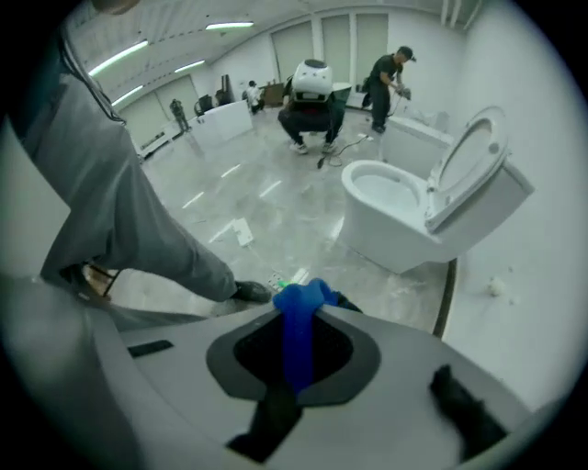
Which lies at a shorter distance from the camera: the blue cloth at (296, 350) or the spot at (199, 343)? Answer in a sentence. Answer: Checking the blue cloth at (296, 350) against the spot at (199, 343), the one with less depth is the spot at (199, 343).
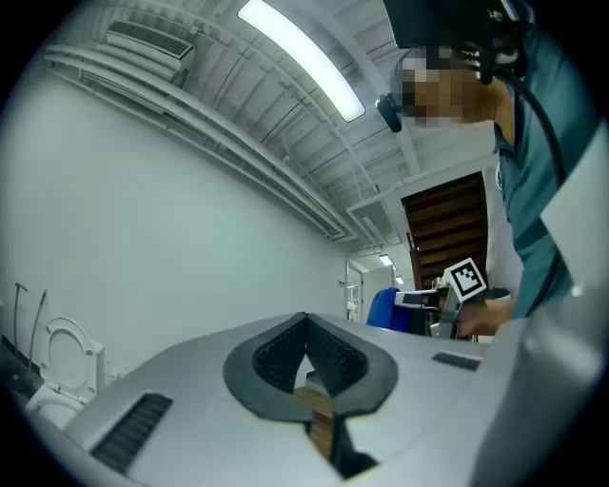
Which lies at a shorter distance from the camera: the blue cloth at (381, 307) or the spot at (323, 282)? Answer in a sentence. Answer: Checking the blue cloth at (381, 307) against the spot at (323, 282), the one with less depth is the blue cloth at (381, 307).
